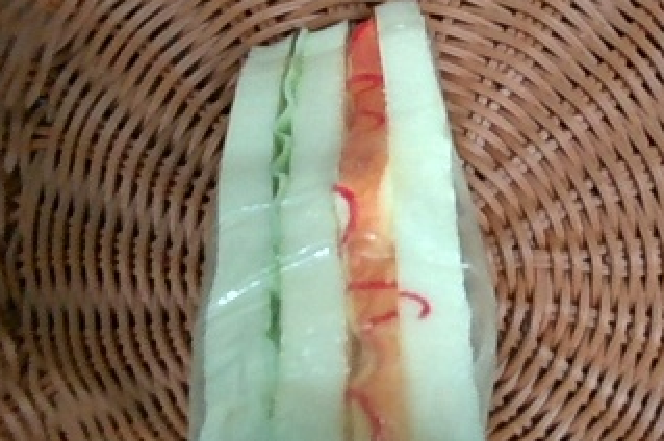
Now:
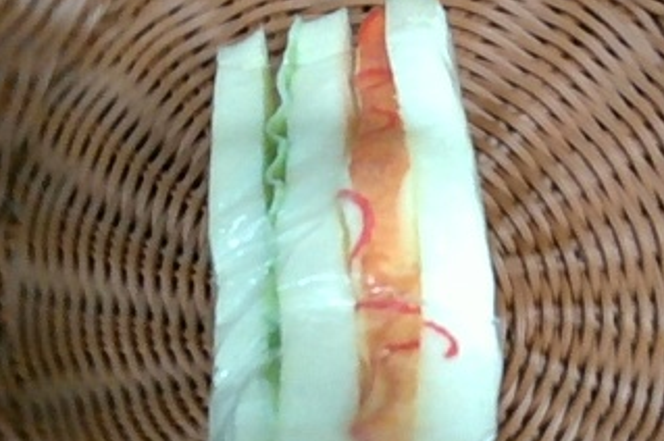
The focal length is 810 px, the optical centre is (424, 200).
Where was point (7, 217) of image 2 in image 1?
[38, 119]
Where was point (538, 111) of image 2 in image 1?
[593, 113]
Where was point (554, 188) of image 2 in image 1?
[594, 191]
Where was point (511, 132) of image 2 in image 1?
[564, 129]
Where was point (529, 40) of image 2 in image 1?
[598, 43]
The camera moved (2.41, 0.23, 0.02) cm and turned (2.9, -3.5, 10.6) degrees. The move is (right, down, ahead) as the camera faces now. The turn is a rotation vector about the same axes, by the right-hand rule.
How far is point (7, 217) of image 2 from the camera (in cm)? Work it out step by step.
In image 1: (38, 119)
Lens distortion: small
With the camera's turn undone = (38, 119) rotated by (-2.9, 3.5, -10.6) degrees = (93, 227)
Parallax in x = 93 − 7 = 86 px
Pixels from centre = 93 − 424 = -331 px
Depth = (focal length × move right − pixels from centre × move ahead) / parallax = (810 × 2.41 − (-331) × 0.02) / 86 = (1952.1 − (-6.62)) / 86 = 1958.72 / 86 = 22.8 cm
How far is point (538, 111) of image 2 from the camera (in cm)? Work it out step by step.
In image 1: (593, 113)
Lens distortion: small
With the camera's turn undone = (593, 113) rotated by (-2.9, 3.5, -10.6) degrees = (629, 119)
Parallax in x = 629 − 538 = 91 px
Pixels from centre = 629 − 424 = 205 px
Depth = (focal length × move right − pixels from centre × move ahead) / parallax = (810 × 2.41 − 205 × 0.02) / 91 = (1952.1 − 4.1) / 91 = 1948 / 91 = 21.4 cm
